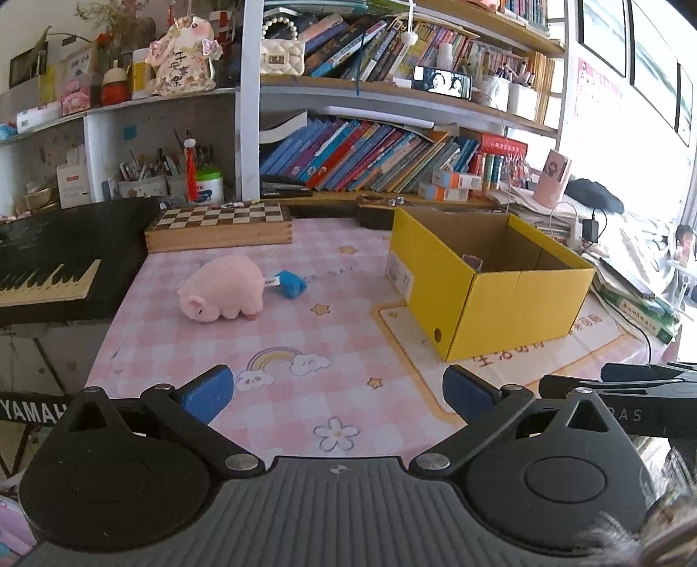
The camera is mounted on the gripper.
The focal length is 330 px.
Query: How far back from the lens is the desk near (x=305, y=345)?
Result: 361 millimetres
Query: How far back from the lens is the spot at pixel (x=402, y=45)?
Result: 630 millimetres
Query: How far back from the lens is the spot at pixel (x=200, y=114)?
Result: 768 millimetres
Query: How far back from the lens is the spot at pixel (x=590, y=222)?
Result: 675 millimetres
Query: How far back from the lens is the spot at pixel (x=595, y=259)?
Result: 566 millimetres
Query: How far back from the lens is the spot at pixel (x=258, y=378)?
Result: 313 millimetres
